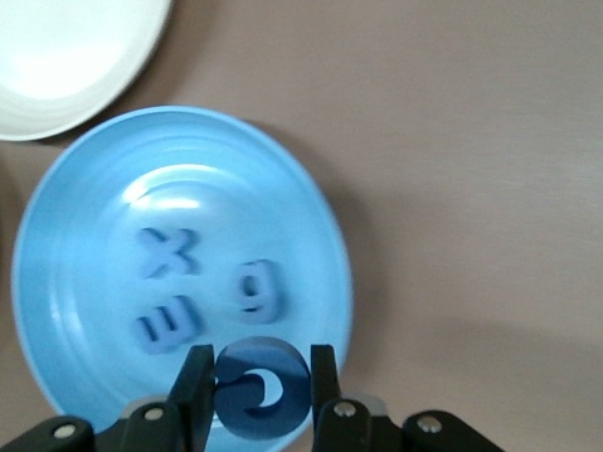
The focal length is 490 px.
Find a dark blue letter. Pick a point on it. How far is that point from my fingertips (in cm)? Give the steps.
Where the fingertips would meet: at (261, 369), depth ≈ 16.4 cm
Dark blue letter: at (259, 390), depth ≈ 14.6 cm
Forward = object depth - fingertip depth = 14.6 - 16.4 = -1.8 cm
Right of the fingertips ≈ 0.1 cm
Down from the fingertips ≈ 0.0 cm
Total distance = √(forward² + right² + down²) = √((-1.8)² + 0.1² + 0.0²) = 1.8 cm
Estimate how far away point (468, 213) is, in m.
0.246
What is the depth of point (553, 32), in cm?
23.6
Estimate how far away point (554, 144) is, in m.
0.236
